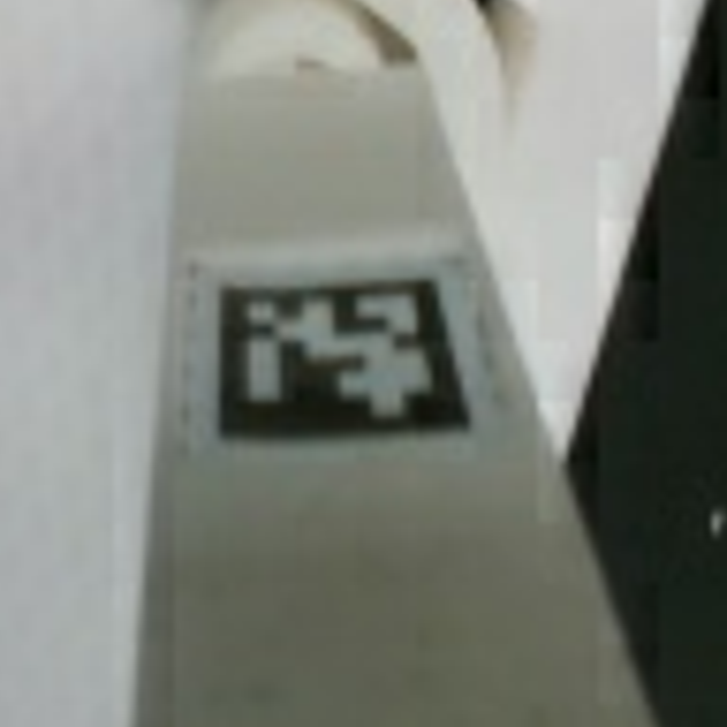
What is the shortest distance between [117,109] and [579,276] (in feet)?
0.25

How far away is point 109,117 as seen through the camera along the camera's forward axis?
0.633ft

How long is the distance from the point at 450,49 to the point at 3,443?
8.8 cm

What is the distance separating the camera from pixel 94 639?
0.696ft

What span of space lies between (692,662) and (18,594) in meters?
0.12

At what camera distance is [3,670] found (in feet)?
0.69

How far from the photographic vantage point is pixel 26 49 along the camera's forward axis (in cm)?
18.9

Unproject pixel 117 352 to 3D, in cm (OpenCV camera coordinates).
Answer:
(-4.2, -0.1, 20.1)

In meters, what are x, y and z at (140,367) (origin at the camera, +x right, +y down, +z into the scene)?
(-0.038, 0.000, 0.203)

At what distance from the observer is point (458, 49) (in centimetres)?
16.8

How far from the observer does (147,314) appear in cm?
20.1

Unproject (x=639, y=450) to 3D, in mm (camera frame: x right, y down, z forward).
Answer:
(49, 9, 216)

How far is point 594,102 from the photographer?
0.17 meters

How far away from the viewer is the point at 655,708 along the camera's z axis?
0.748ft

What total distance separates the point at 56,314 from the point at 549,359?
0.08 meters

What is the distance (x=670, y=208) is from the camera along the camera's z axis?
8.14 inches

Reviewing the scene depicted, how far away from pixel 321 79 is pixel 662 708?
0.10 m
